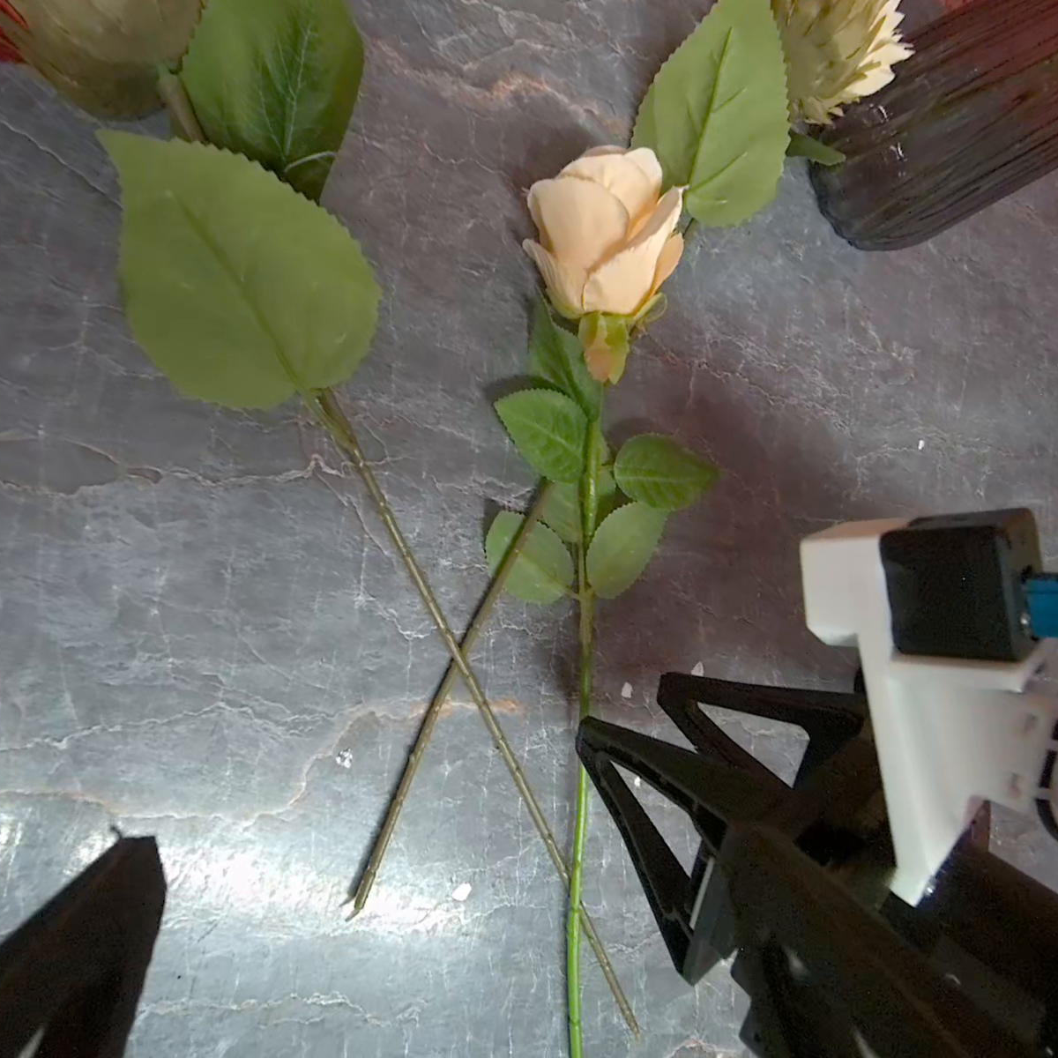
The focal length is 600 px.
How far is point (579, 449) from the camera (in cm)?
26.9
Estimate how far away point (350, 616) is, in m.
0.236
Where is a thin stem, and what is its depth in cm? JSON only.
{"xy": [391, 523], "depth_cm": 24.1}
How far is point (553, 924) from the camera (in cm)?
27.5
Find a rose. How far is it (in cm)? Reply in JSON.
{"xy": [607, 251], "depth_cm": 23.6}
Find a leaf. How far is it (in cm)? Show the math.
Location: (249, 284)
Edges: (230, 153), (268, 407)
Apparent span = √((268 − 230)² + (407 − 153)²) = 257 px
Actual span ≈ 7.2 cm
Depth = focal length × actual span ÷ apparent span = 600 × 7.2 ÷ 257 = 16.8 cm
